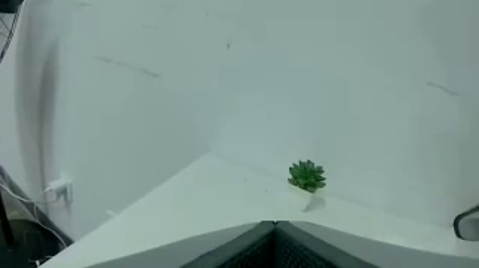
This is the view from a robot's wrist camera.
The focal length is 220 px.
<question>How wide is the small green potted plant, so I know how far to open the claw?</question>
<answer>7 centimeters</answer>
